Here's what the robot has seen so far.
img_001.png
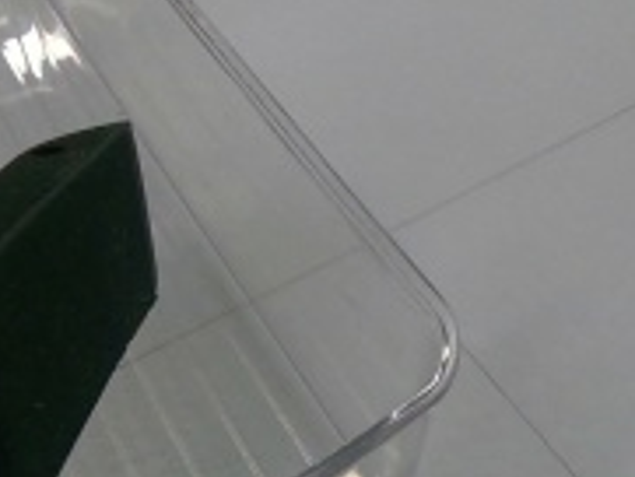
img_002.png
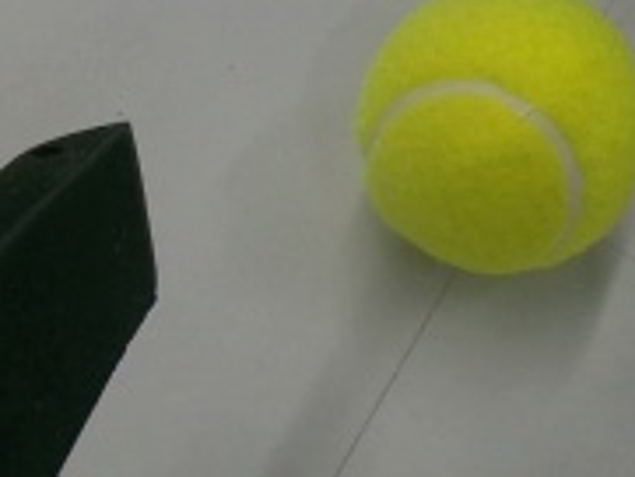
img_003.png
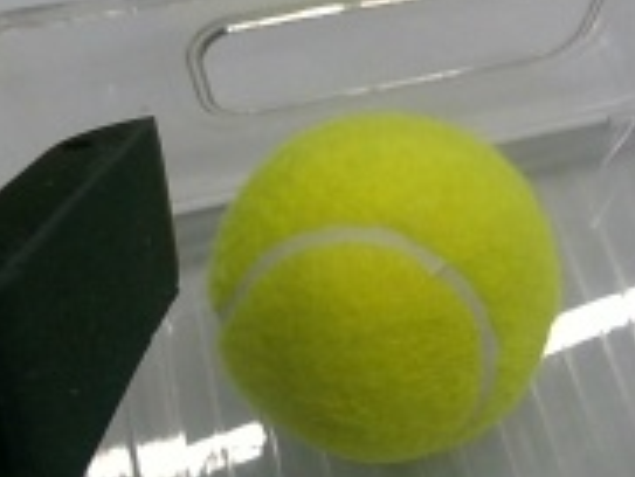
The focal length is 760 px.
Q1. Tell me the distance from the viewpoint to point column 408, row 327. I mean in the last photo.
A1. 12.4 centimeters

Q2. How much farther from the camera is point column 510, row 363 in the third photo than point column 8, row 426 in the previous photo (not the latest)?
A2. 5.7 centimeters

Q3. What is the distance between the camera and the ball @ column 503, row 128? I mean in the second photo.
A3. 14.2 centimeters

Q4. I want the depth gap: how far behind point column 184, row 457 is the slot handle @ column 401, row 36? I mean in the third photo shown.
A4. 3.9 centimeters

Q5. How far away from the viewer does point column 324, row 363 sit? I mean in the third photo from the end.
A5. 17.4 centimeters

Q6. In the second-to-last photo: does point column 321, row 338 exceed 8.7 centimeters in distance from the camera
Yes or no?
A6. yes

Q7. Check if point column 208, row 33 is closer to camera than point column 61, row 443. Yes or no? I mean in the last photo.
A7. no

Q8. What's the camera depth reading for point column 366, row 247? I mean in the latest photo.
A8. 12.3 centimeters

